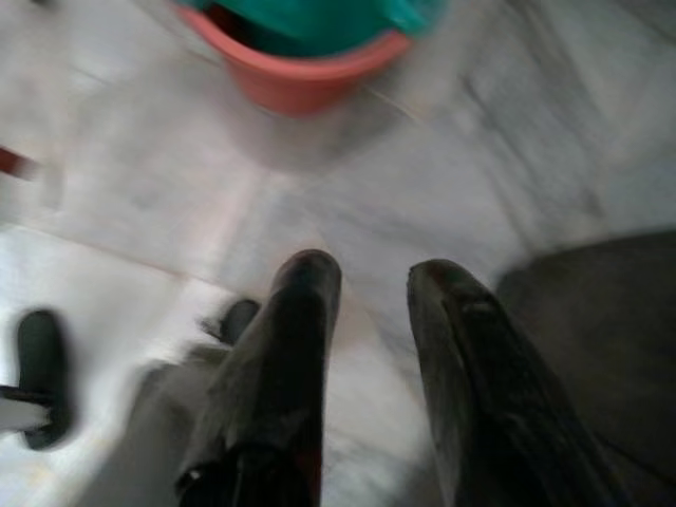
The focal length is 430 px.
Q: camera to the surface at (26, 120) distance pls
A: It's roughly 59.5 cm from the lens.
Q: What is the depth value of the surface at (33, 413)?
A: The depth is 57.9 cm.
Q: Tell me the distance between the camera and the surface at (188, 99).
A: 62.5 cm from the camera.
